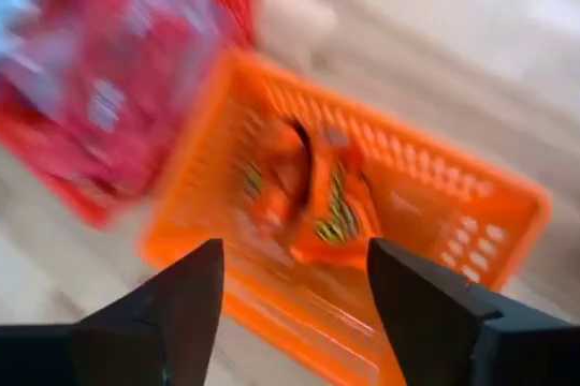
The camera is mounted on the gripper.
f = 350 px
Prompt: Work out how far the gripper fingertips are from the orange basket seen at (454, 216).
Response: 112 mm.

